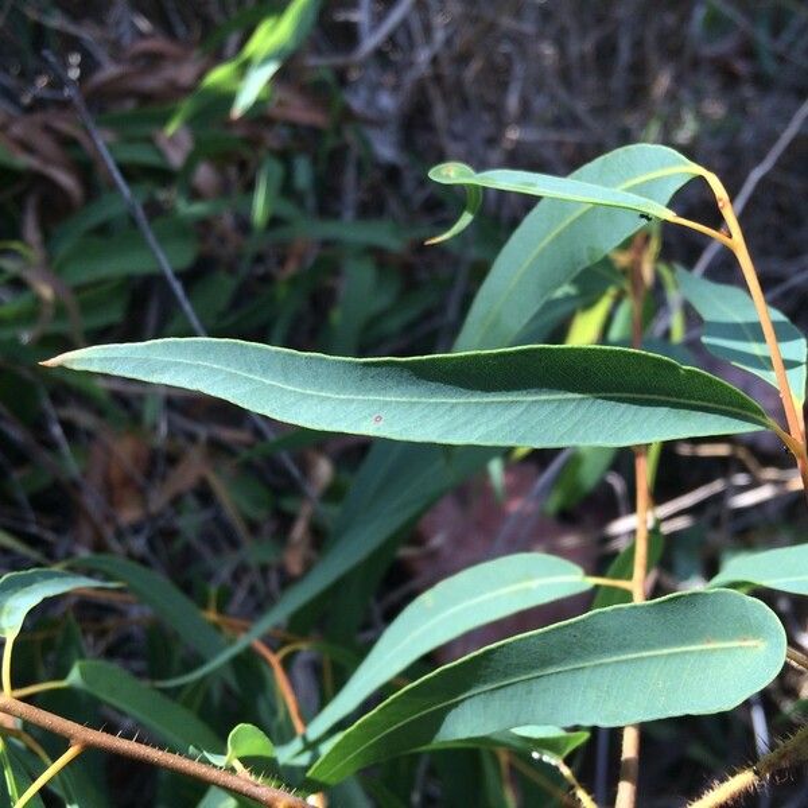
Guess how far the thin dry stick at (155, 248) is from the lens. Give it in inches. approximately 16.9 inches
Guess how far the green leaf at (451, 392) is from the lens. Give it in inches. approximately 11.2 inches
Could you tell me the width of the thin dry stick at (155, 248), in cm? approximately 0.3 centimetres
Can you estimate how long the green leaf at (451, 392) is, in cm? approximately 11.8 centimetres
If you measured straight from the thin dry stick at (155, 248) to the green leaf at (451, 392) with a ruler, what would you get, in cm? approximately 16.5 centimetres
